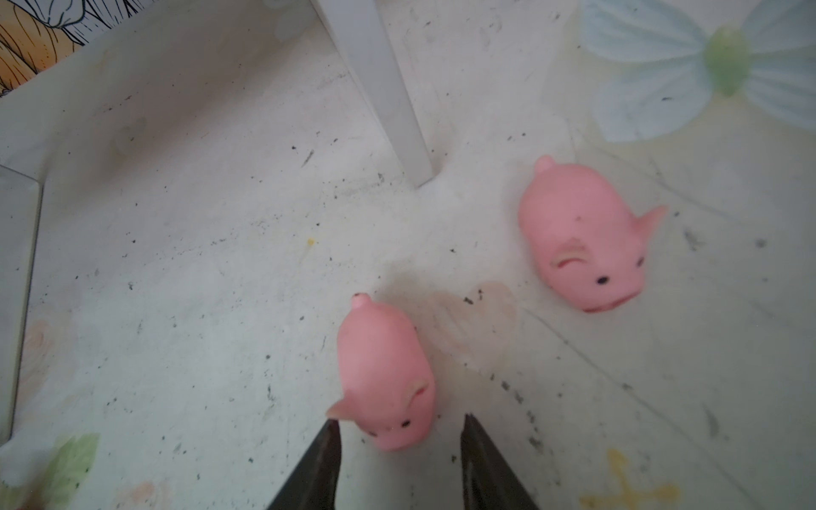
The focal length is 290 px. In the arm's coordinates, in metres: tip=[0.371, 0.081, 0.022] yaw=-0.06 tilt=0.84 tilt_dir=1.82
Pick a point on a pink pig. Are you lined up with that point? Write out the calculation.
Pink pig: at (587, 238)
Where the gripper would land if lowered straight down: (396, 433)
Error right in the picture ≈ 0.063 m
Error up in the picture ≈ 0.053 m
Picture right, in the arm's axes = (cos(yaw), sin(yaw)) = (cos(-0.06), sin(-0.06)) = (0.998, -0.060)
Picture up, in the arm's axes = (-sin(yaw), cos(yaw)) = (0.060, 0.998)
Move = error right * picture right + error up * picture up = 0.063 * (0.998, -0.060) + 0.053 * (0.060, 0.998) = (0.066, 0.049) m
Target = tip + move = (0.371, 0.081) + (0.066, 0.049) = (0.437, 0.130) m
Distance to move = sqrt(0.066^2 + 0.049^2) = 0.082 m
Lined up (within 0.02 m)? 0.082 >= 0.02, so no
